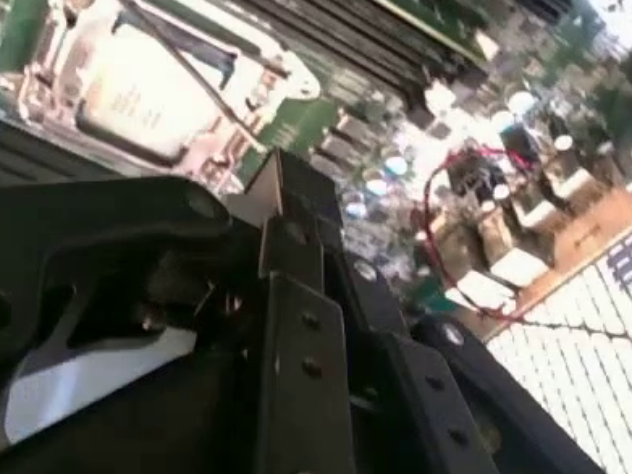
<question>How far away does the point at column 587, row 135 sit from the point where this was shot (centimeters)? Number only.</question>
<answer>24.3</answer>
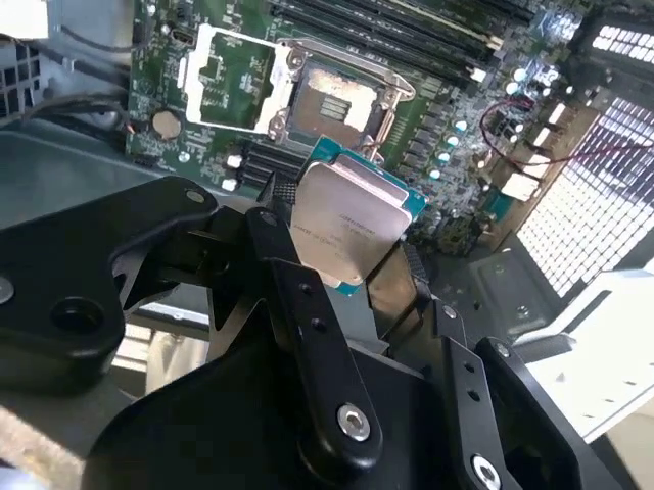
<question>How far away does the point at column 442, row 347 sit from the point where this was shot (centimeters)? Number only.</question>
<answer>9.9</answer>
